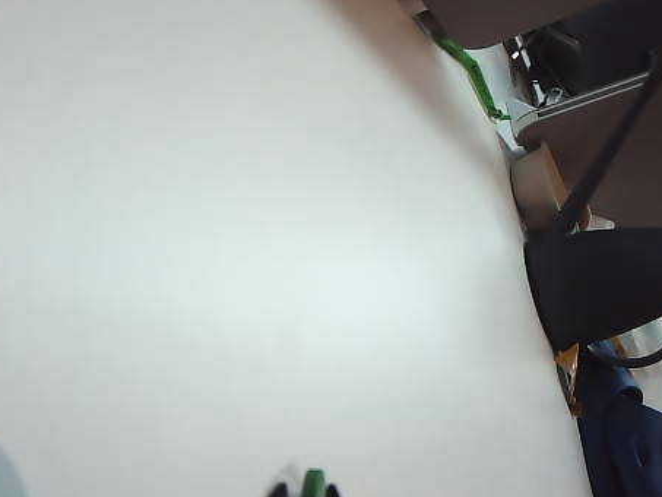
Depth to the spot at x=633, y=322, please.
76.8 cm
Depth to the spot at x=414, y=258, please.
45.0 cm
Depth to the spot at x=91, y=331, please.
19.3 cm
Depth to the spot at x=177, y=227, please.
23.9 cm
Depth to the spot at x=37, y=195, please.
19.0 cm
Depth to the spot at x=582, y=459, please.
78.9 cm
